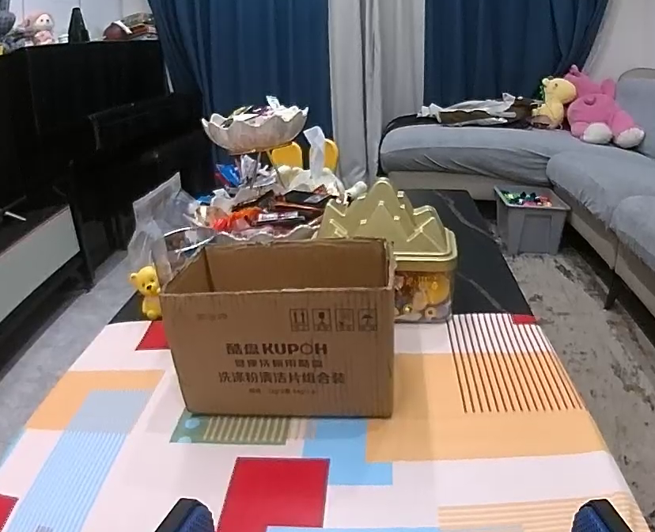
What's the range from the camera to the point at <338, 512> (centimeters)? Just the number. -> 39.0
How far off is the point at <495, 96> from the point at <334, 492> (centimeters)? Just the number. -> 281.2
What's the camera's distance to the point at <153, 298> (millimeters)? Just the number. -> 764
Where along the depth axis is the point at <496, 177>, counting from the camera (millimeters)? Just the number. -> 2089
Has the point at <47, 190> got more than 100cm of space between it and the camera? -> yep
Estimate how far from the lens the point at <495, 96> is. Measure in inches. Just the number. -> 107.3
